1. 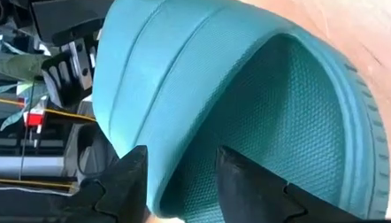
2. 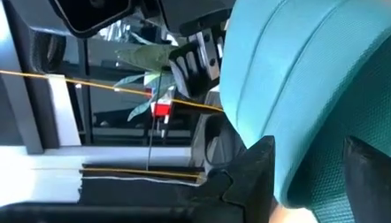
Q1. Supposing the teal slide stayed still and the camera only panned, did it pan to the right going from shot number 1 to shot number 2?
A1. no

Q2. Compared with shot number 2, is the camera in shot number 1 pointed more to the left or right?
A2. right

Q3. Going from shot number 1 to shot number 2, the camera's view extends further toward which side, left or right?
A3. left

